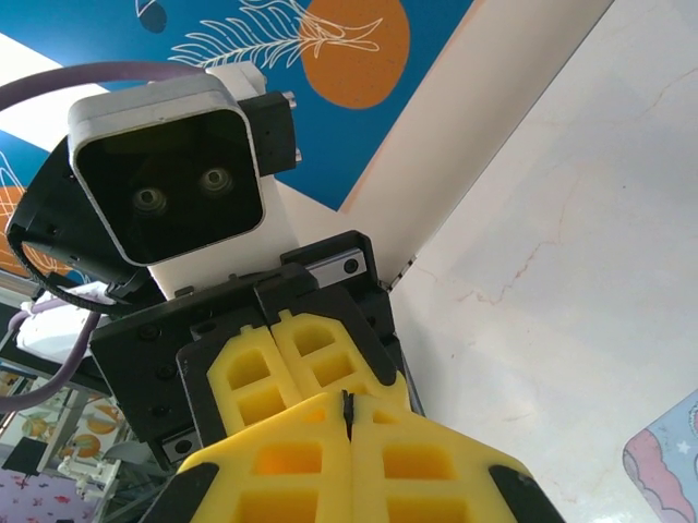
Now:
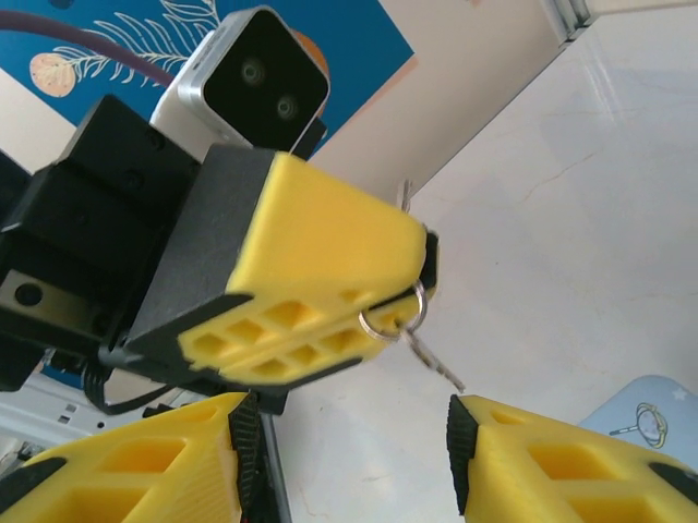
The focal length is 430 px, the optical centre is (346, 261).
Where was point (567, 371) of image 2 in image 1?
out of view
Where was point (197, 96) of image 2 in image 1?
moved
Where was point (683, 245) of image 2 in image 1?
out of view
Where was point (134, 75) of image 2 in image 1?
hidden
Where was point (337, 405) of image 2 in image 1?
[469, 351]
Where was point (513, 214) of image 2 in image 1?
[639, 125]
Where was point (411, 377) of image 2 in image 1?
[541, 318]
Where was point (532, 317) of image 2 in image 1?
[673, 242]
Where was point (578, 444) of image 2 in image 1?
on the gripper
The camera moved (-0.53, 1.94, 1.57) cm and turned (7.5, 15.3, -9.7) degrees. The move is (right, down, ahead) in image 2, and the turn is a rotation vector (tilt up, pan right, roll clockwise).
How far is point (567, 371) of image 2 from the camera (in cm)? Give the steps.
Same point in image 1: out of view, so can't triangulate
Depth by eye ≈ 33.1 cm
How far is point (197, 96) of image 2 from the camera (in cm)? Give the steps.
Same point in image 1: it moved, so can't triangulate
Depth by eye ≈ 14.1 cm
